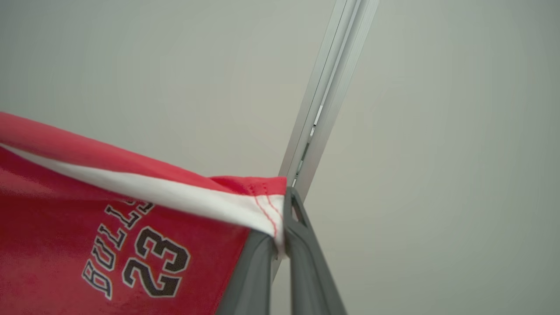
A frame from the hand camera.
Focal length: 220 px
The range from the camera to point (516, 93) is 362 mm.
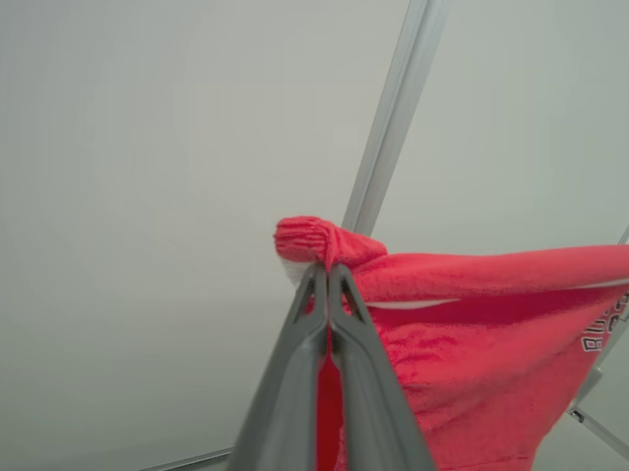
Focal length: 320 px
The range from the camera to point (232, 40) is 331 mm.
